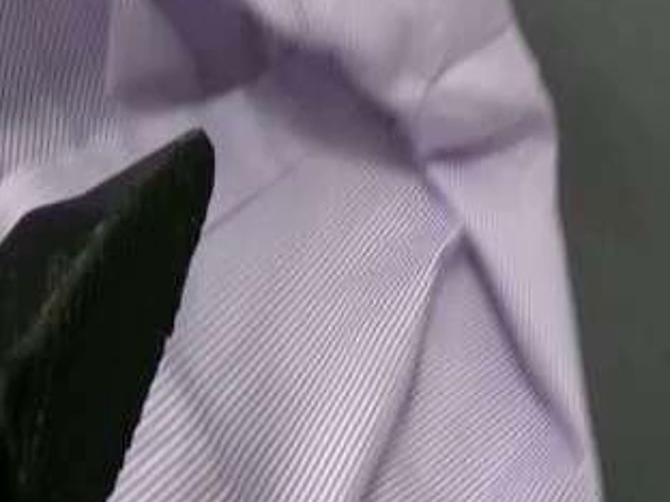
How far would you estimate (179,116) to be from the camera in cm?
27.1

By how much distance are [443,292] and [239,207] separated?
0.074m

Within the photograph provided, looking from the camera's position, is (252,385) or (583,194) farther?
(583,194)

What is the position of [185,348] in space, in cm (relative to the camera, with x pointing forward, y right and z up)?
(21.5, -4.2, -2.0)

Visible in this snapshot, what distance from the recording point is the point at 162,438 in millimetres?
203

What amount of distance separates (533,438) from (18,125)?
193mm

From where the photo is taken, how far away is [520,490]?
221mm

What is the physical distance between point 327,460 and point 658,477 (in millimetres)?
127

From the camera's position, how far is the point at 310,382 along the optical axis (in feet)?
0.700

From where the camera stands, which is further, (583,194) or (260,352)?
(583,194)

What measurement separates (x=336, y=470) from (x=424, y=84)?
11.1 cm

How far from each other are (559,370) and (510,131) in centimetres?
6.9

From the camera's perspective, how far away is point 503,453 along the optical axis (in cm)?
22.4

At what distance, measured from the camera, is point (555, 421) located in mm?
231

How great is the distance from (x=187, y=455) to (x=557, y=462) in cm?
11.4

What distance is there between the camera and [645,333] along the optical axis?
0.903 ft

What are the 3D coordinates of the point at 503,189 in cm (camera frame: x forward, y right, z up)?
(25.3, 6.2, 1.7)

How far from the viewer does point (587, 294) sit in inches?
10.85

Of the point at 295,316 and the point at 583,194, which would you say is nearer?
the point at 295,316

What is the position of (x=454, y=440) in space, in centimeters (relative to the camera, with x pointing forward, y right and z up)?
(22.1, 3.7, -4.4)

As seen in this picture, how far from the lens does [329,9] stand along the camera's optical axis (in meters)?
0.256
